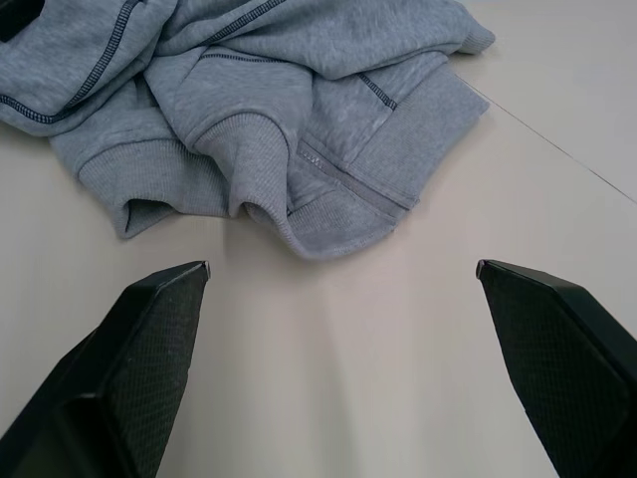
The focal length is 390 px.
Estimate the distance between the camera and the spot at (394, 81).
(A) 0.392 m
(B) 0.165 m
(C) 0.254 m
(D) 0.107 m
C

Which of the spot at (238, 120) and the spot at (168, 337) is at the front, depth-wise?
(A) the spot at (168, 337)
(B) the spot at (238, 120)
A

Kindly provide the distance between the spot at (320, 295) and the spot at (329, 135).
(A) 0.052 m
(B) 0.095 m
B

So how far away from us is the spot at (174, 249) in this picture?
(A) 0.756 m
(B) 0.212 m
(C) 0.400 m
B

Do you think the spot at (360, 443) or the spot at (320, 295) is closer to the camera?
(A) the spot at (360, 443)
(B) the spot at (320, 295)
A

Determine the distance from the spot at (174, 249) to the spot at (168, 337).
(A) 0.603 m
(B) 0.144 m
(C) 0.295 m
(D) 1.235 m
B

